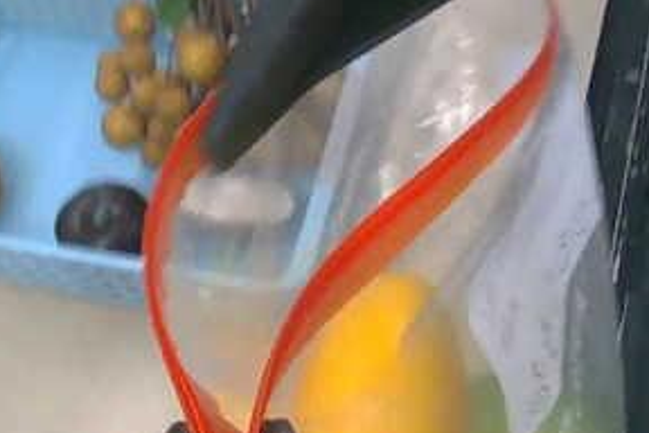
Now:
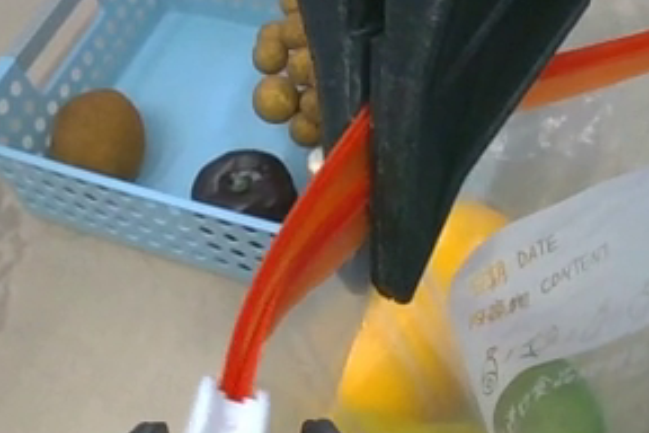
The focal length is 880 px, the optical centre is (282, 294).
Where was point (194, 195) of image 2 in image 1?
[58, 235]
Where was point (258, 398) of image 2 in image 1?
moved
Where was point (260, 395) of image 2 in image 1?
moved
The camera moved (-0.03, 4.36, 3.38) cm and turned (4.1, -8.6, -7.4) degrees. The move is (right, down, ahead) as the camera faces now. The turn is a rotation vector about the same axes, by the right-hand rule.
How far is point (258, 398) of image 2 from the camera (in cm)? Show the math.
In image 1: it moved, so can't triangulate
Depth ≈ 14.2 cm
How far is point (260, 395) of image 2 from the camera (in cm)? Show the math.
In image 1: it moved, so can't triangulate
Depth ≈ 14.2 cm
